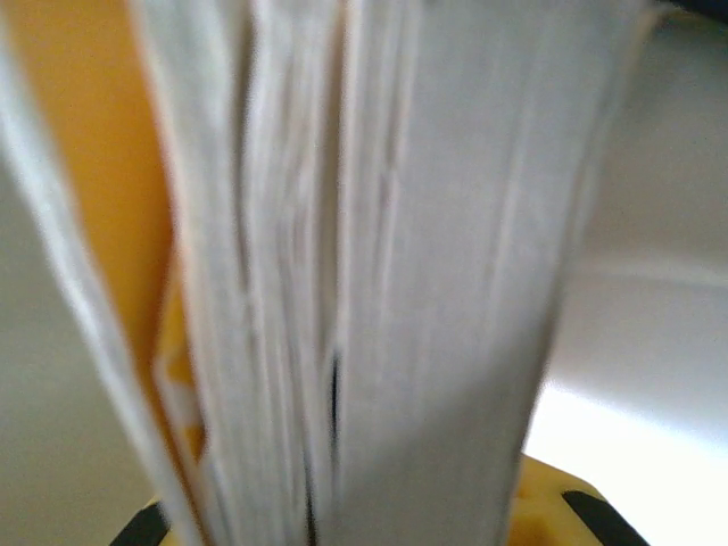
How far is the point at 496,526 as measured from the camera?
5.8 centimetres

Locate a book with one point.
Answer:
(375,228)

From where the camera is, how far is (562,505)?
0.06 m
